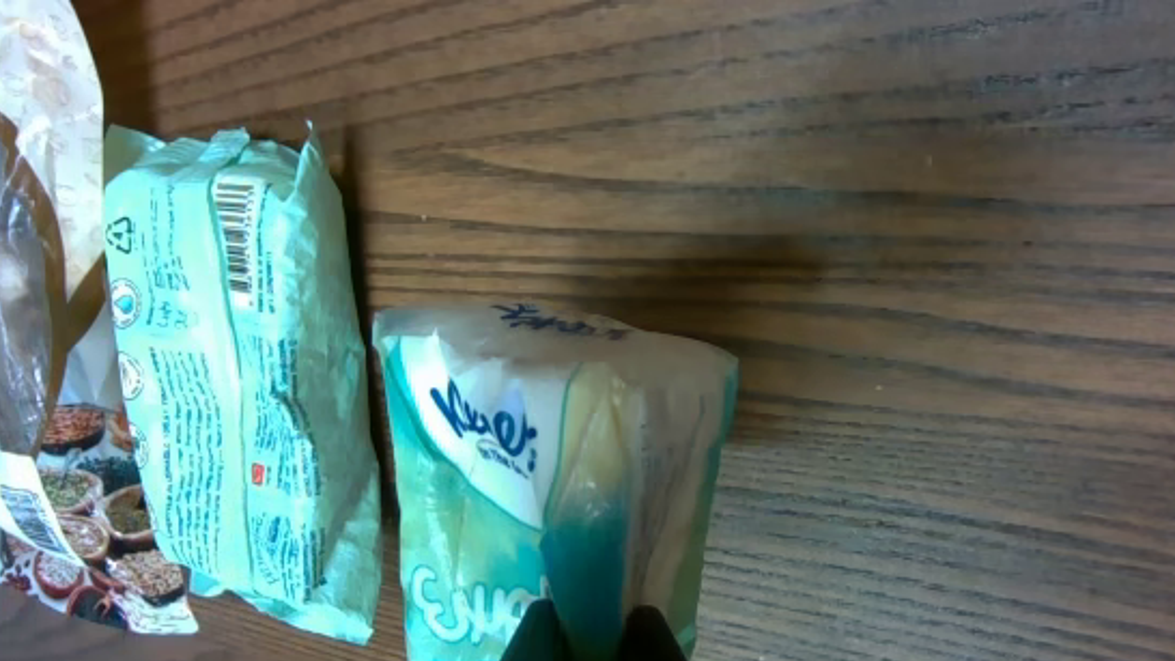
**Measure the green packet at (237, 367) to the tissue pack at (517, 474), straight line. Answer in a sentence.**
As the crow flies, the green packet to the tissue pack is 11.4 centimetres.

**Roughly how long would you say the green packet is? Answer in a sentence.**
Taking its longest dimension, the green packet measures about 12.5 centimetres.

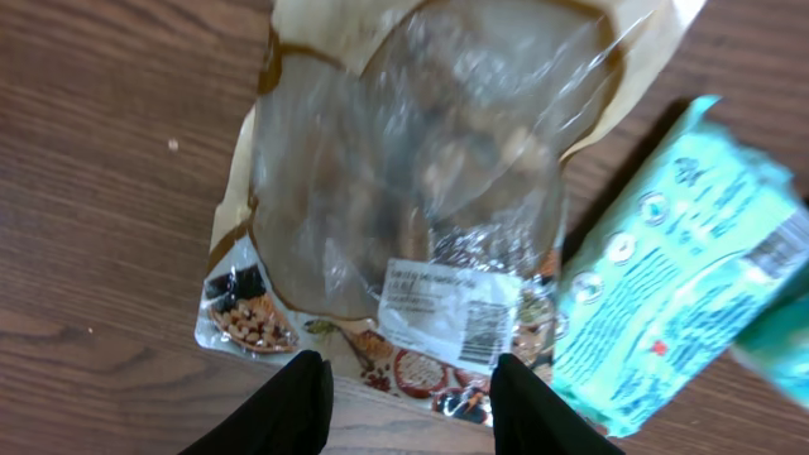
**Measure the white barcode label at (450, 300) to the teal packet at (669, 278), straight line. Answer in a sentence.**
As the crow flies, the white barcode label to the teal packet is 9.2 centimetres.

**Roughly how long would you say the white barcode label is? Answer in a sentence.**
Taking its longest dimension, the white barcode label measures about 4.2 centimetres.

